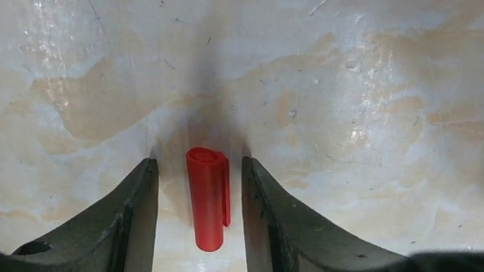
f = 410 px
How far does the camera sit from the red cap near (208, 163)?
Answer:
141 mm
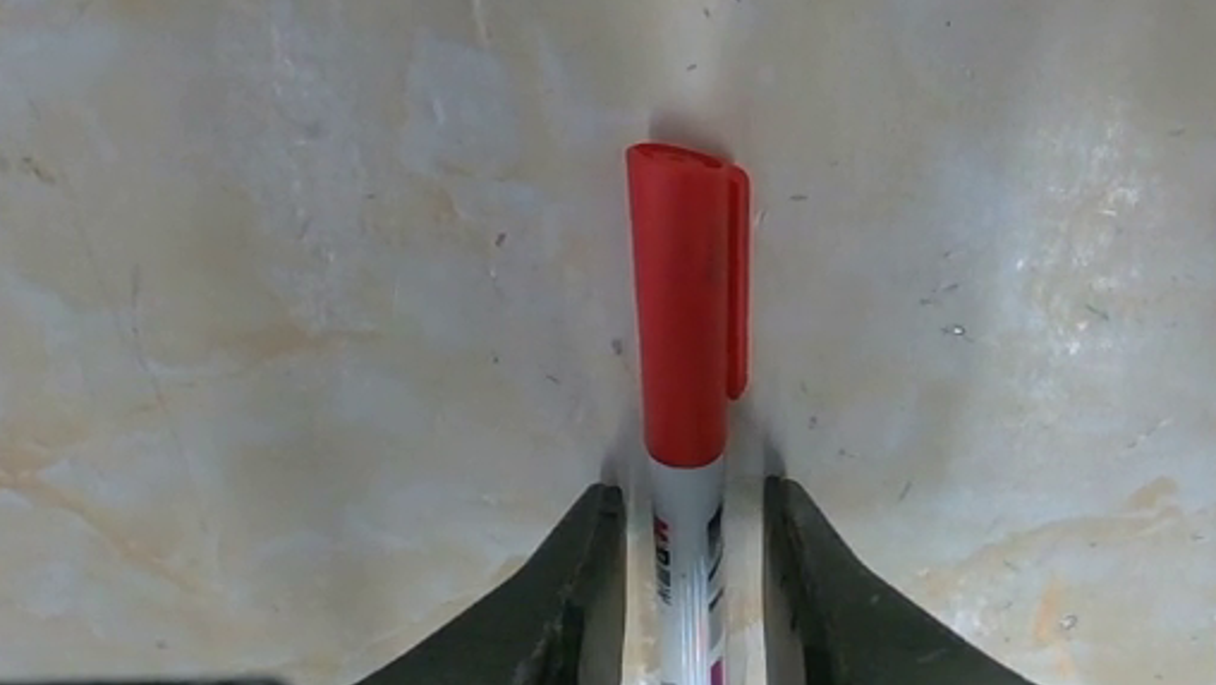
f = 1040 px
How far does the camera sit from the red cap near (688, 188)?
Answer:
122 mm
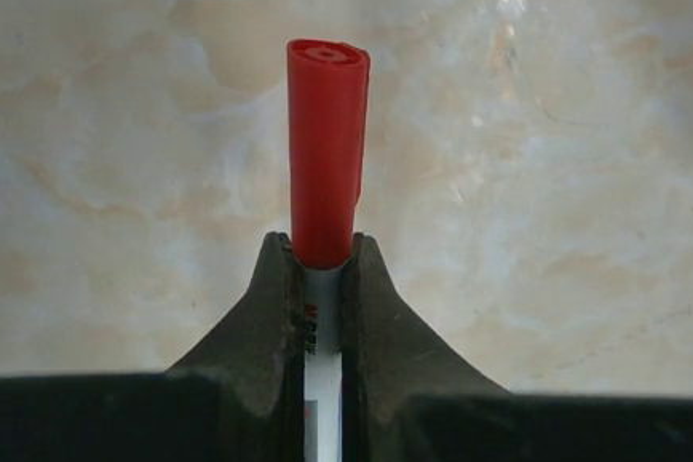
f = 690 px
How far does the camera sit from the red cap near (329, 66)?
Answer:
97 mm
